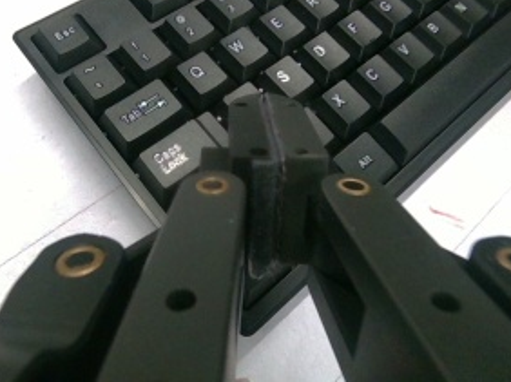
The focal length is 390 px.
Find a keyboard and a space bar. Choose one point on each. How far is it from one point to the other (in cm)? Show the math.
Keyboard: pixel (395, 35), depth ~ 15.5 cm
Space bar: pixel (419, 118), depth ~ 13.8 cm
Difference in the image plane ~ 3.5 cm
Depth difference = 15.5 - 13.8 = 1.7 cm
Straight-line distance = sqrt(difference in the image plane**2 + depth difference**2) = sqrt(3.5**2 + 1.7**2) = 3.9 cm
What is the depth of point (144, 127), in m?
0.12
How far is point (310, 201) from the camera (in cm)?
8.4
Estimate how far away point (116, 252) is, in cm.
6.4
